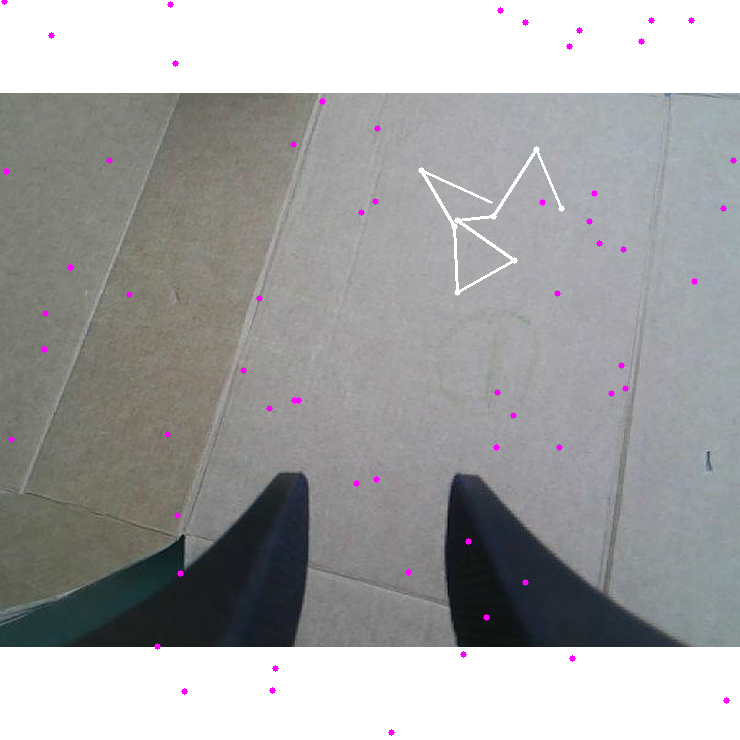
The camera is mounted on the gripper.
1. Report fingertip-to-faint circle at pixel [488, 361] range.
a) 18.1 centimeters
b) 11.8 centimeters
a
